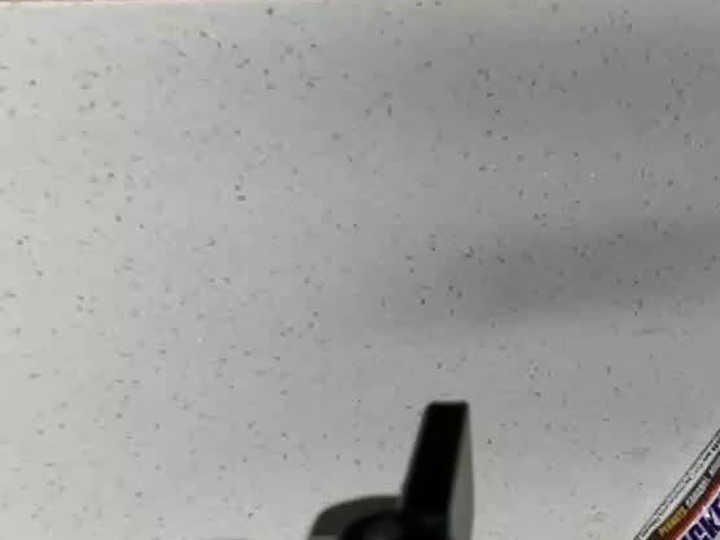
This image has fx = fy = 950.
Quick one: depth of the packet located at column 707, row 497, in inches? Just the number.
18.2
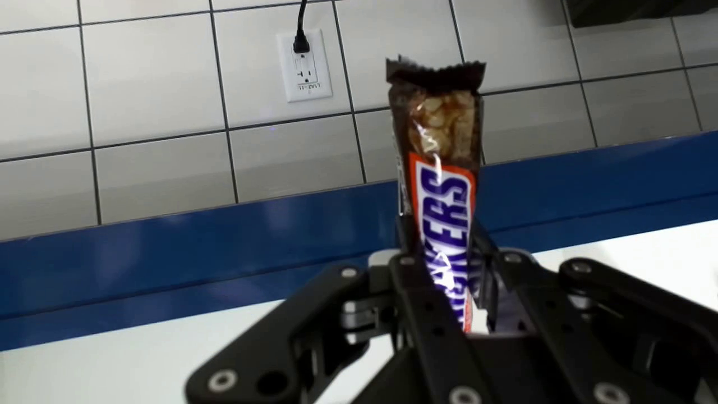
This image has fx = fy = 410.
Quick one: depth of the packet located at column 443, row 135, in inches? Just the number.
5.4
